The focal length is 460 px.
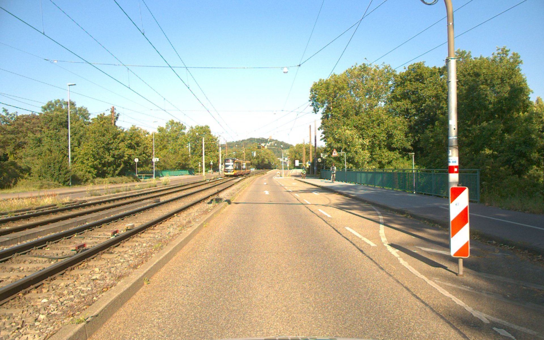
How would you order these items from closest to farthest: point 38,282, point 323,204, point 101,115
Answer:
point 38,282 < point 323,204 < point 101,115

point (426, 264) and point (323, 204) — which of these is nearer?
point (426, 264)

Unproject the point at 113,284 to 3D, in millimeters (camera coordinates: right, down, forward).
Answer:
(-2146, 1465, 6011)

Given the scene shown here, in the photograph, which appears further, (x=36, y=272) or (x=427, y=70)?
(x=427, y=70)

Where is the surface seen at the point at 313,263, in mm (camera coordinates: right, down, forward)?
(610, 1526, 7616)

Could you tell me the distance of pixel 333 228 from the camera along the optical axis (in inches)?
484

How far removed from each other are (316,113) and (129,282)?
73557 millimetres

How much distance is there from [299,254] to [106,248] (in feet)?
12.3

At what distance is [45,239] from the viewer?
34.6ft

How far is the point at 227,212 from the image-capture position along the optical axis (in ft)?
54.2

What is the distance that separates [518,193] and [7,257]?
59.0ft

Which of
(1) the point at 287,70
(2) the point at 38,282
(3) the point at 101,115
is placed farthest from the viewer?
(3) the point at 101,115

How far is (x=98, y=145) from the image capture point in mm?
51076

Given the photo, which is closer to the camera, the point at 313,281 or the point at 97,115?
the point at 313,281

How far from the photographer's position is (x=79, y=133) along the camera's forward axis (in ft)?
191

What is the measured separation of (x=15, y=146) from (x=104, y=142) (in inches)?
993

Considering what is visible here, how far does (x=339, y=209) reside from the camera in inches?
733

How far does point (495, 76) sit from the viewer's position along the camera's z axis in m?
54.0

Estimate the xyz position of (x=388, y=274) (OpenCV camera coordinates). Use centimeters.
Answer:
(171, 155, 694)

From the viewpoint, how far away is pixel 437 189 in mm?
22607

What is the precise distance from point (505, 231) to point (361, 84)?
6633 cm

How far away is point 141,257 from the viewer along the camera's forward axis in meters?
7.81

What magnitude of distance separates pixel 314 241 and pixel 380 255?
183 centimetres
